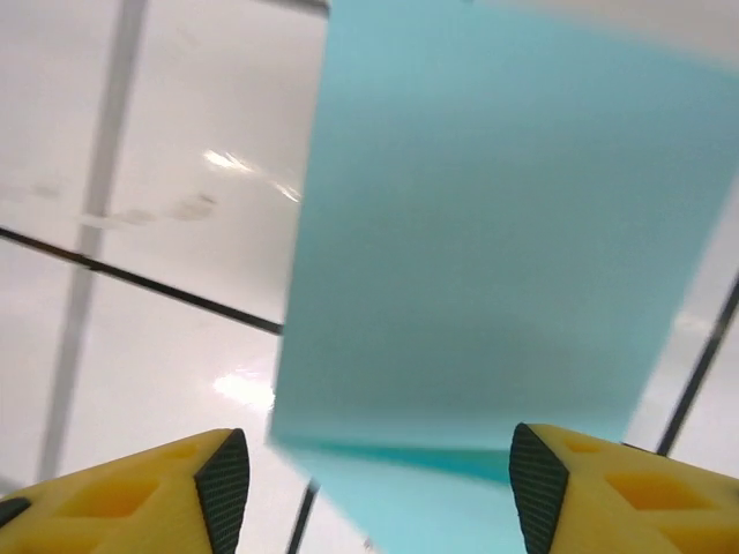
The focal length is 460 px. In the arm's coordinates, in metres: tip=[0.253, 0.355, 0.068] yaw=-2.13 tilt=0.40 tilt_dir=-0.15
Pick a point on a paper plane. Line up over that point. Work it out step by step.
Paper plane: at (497, 231)
Spot straight below the gripper: (406, 371)
Gap right in the image ≈ 0.029 m
Gap up in the image ≈ 0.044 m
Image right, in the arm's axes = (cos(yaw), sin(yaw)) = (cos(-2.13), sin(-2.13)) = (-0.531, -0.848)
Image up, in the arm's axes = (-sin(yaw), cos(yaw)) = (0.848, -0.531)
Move = gap right × image right + gap up × image up = 0.029 × (-0.531, -0.848) + 0.044 × (0.848, -0.531) = (0.022, -0.048) m
Goal = tip + move = (0.253, 0.355) + (0.022, -0.048) = (0.275, 0.307) m
Distance to move = √(0.022² + (-0.048)²) = 0.053 m
Already lined up (within 0.02 m)? 0.053 ≥ 0.02, so no
